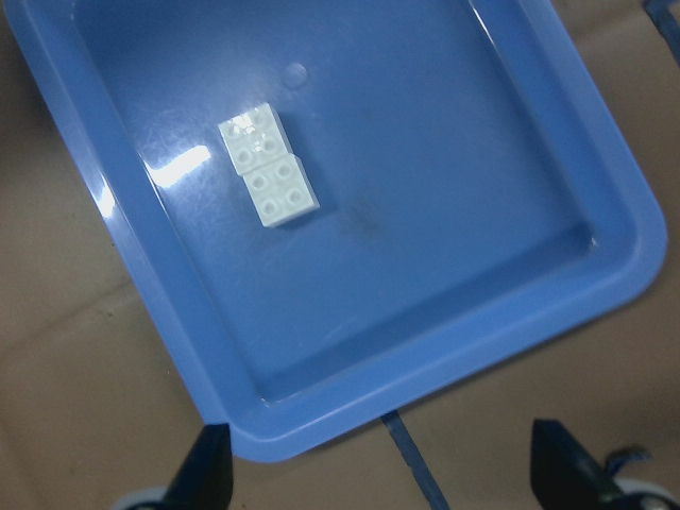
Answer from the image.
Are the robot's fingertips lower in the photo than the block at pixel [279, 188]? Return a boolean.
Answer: True
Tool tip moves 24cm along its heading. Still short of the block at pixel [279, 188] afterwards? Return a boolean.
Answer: False
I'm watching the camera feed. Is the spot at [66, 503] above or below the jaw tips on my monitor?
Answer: Below
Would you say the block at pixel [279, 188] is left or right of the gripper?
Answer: left
